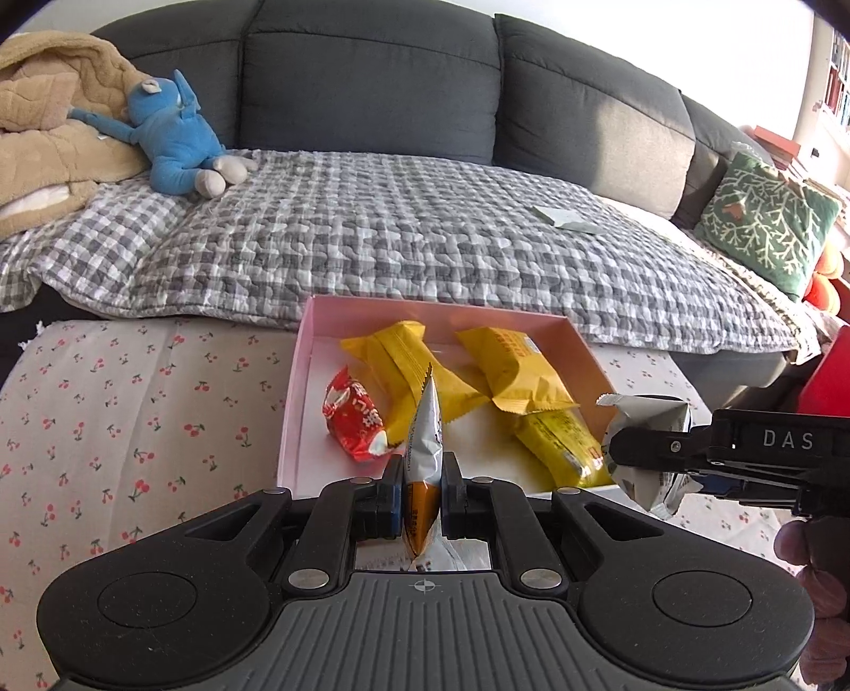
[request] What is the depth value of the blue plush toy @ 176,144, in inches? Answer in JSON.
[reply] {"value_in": 18.5}
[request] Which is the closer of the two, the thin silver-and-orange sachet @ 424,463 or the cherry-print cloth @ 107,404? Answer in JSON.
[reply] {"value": "thin silver-and-orange sachet"}
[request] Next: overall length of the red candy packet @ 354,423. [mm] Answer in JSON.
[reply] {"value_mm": 60}
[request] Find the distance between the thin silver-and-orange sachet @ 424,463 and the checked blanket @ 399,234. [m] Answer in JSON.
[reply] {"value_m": 0.339}
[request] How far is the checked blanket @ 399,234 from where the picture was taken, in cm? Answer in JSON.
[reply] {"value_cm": 41.1}
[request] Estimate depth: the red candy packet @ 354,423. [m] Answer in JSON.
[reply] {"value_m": 0.260}
